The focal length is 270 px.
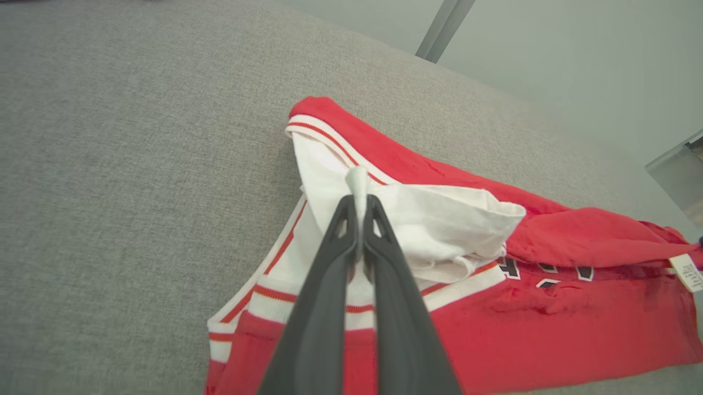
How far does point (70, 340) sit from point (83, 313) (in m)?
0.011

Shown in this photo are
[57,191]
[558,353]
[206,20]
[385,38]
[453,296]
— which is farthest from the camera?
[385,38]

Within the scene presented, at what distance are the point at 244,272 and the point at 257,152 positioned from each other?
81 mm

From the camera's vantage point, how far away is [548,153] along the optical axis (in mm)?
366

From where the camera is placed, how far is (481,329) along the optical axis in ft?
0.583

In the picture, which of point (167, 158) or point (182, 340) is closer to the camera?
point (182, 340)

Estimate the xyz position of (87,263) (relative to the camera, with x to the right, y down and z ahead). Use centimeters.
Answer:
(-12.2, 3.5, 11.9)

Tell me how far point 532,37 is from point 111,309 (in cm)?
87.3

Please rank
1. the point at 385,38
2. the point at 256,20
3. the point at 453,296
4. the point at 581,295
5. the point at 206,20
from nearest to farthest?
1. the point at 453,296
2. the point at 581,295
3. the point at 206,20
4. the point at 256,20
5. the point at 385,38

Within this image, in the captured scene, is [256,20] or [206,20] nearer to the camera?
[206,20]

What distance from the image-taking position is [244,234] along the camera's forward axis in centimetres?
15.1

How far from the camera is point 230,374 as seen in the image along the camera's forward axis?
0.113 metres

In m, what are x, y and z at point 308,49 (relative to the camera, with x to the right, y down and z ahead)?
(-0.044, -0.150, 0.288)

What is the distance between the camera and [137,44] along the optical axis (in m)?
0.202

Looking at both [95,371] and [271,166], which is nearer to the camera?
[95,371]

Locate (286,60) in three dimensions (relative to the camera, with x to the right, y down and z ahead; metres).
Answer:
(-0.061, -0.124, 0.258)

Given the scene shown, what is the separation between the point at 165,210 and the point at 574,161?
0.492 m

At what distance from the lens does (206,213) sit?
0.149 m

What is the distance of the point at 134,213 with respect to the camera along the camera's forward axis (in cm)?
13.6

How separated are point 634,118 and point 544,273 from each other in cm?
100.0

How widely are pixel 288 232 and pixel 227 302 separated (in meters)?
0.047

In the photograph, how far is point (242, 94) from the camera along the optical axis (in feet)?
0.683

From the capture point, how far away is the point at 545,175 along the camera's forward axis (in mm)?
326
